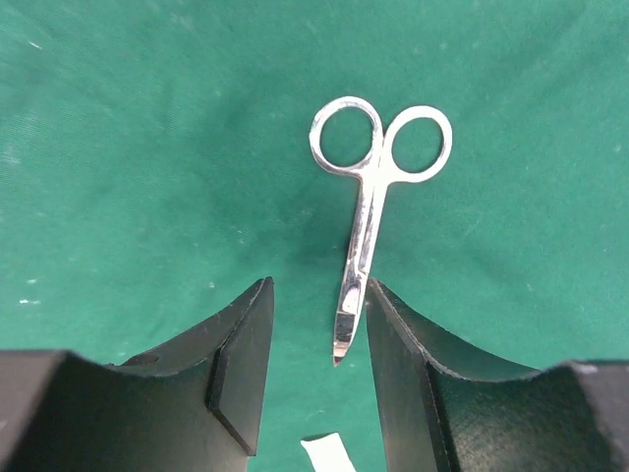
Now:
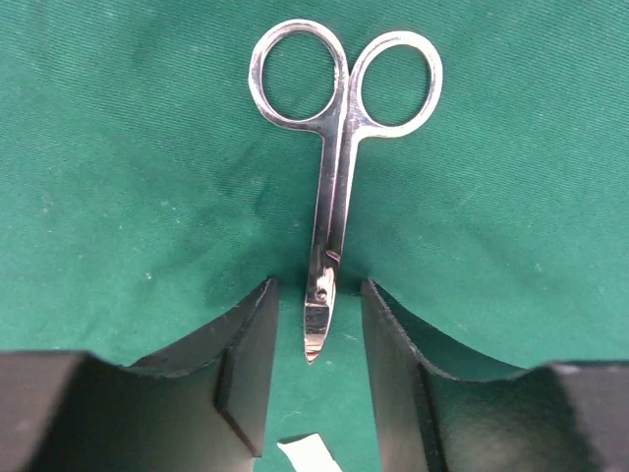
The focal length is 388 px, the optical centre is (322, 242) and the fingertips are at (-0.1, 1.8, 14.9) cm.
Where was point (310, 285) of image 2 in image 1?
[341, 296]
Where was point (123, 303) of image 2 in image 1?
[188, 307]
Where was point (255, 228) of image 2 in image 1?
[302, 249]
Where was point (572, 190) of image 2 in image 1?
[554, 225]
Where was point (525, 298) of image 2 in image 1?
[519, 314]
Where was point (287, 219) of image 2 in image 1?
[328, 242]
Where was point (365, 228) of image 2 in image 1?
[389, 251]
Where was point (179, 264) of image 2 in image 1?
[238, 276]
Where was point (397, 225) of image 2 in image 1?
[415, 249]
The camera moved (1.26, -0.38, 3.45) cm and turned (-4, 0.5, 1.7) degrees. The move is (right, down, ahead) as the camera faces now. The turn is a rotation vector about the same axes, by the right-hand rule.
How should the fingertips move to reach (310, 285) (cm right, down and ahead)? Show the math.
Match in image 1: (341, 296)
Lens distortion: small
With the camera's turn undone = (341, 296) rotated by (4, -0.5, -1.7) degrees = (339, 268)
Disparity in x = 339 - 310 = 29 px
Pixels from centre = 339 - 322 = 17 px
Depth = (focal length * move right - pixels from centre * move ahead) / disparity = (388 * 1.26 - 17 * 3.45) / 29 = (488.88 - 58.65) / 29 = 430.23 / 29 = 14.8 cm
Right of the camera = (x - centre x) * depth / focal length = (310 - 322) * 14.8 / 388 = -0.5 cm
Down from the camera = (y - centre y) * depth / focal length = (285 - 242) * 14.8 / 388 = 1.6 cm
From the fingertips = (right, down, depth) - fingertips = (-0.5, 1.6, 14.8) - (-0.1, 1.8, 14.9) = (-0.4, -0.2, -0.1) cm
If I closed now, would that point be between the fingertips? yes
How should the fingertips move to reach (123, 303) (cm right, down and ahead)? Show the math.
Match in image 1: (188, 307)
Lens distortion: small
With the camera's turn undone = (188, 307) rotated by (4, -0.5, -1.7) degrees = (187, 284)
Disparity in x = 187 - 123 = 64 px
Pixels from centre = 187 - 322 = -135 px
Depth = (focal length * move right - pixels from centre * move ahead) / disparity = (388 * 1.26 - (-135) * 3.45) / 64 = (488.88 - (-465.75)) / 64 = 954.63 / 64 = 14.9 cm
Right of the camera = (x - centre x) * depth / focal length = (123 - 322) * 14.9 / 388 = -7.6 cm
Down from the camera = (y - centre y) * depth / focal length = (303 - 242) * 14.9 / 388 = 2.3 cm
From the fingertips = (right, down, depth) - fingertips = (-7.6, 2.3, 14.9) - (-0.1, 1.8, 14.9) = (-7.5, 0.5, 0.0) cm
If I closed now, would that point be between the fingertips? no
